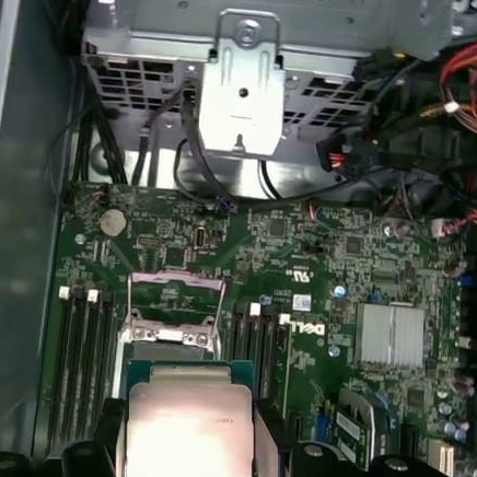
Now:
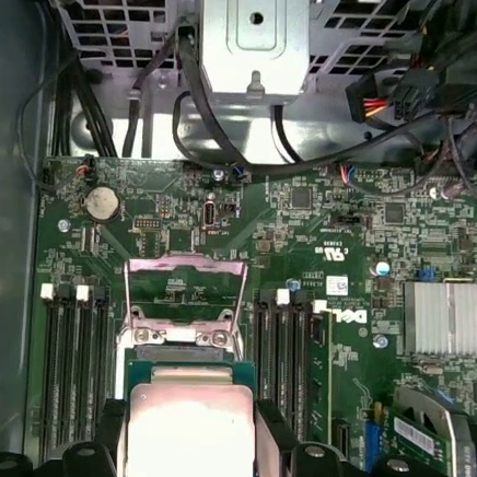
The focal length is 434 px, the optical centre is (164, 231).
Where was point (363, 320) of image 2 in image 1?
[321, 332]
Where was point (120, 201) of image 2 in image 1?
[128, 222]
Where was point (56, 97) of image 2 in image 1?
[79, 130]
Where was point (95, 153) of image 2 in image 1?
[109, 179]
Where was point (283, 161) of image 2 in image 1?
[266, 196]
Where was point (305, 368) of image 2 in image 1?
[270, 368]
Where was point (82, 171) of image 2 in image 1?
[98, 196]
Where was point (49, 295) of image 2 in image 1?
[66, 296]
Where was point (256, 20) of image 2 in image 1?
[243, 93]
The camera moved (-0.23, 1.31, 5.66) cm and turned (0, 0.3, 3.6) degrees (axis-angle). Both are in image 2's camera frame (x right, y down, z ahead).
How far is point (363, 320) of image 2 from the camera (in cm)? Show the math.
Match in image 1: (321, 332)
Lens distortion: small
With the camera's turn undone = (321, 332) rotated by (0, -0.3, -3.6) degrees = (324, 322)
Shift in x = 324 - 363 = -39 px
Pixels from centre = 324 - 164 = 160 px
Depth = (focal length * move right - pixels from centre * move ahead) / shift = (434 * (-0.23) - 160 * 5.66) / (-39) = (-99.82 - 905.6) / (-39) = -1005.42 / (-39) = 25.8 cm
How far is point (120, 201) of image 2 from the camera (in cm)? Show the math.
Match in image 1: (128, 222)
Lens distortion: small
With the camera's turn undone = (128, 222) rotated by (0, -0.3, -3.6) degrees = (125, 224)
Shift in y = 224 - 201 = 23 px
Pixels from centre = 224 - 231 = -7 px
Depth = (focal length * move down - pixels from centre * move ahead) / shift = (434 * 1.31 - (-7) * 5.66) / 23 = (568.54 - (-39.62)) / 23 = 608.16 / 23 = 26.4 cm
